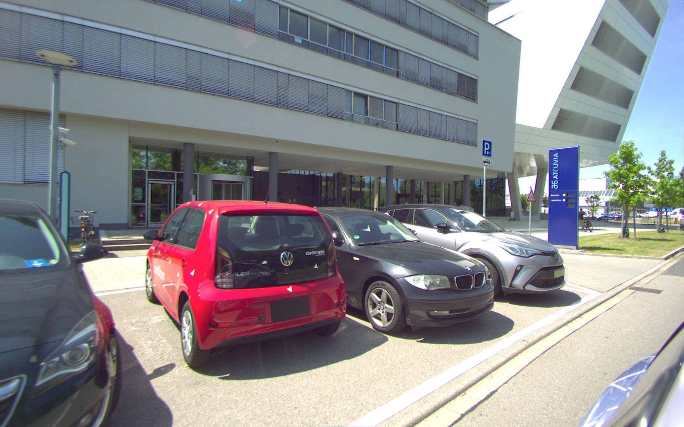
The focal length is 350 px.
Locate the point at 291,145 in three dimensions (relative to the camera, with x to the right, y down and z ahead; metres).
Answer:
(-2.46, -3.27, 18.82)

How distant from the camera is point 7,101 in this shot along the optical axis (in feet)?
40.9

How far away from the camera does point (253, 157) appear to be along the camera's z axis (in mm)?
20810

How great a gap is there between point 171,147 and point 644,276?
18.4 meters

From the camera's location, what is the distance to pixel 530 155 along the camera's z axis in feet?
129

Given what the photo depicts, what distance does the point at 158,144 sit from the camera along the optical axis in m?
16.8

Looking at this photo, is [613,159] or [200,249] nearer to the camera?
[200,249]

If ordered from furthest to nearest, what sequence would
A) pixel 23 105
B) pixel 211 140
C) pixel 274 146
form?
pixel 274 146, pixel 211 140, pixel 23 105

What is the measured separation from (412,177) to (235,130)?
1994 cm

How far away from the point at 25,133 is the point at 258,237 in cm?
1492

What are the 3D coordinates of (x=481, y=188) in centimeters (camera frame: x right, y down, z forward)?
(2095, -301, 5144)

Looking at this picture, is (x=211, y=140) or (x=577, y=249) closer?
(x=577, y=249)

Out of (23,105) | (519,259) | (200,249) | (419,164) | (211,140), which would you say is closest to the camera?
(200,249)

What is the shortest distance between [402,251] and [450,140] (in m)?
22.8

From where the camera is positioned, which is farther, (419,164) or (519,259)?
(419,164)

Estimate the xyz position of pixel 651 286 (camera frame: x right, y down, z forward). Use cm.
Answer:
(659, 156, 741)

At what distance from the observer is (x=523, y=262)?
5547mm

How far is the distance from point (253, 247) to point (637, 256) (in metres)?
14.0

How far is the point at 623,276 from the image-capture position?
821 centimetres

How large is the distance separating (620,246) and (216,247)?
16.7m

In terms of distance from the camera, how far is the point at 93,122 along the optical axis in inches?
560

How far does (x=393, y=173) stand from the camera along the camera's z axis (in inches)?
1124

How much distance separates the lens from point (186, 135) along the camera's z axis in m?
16.0
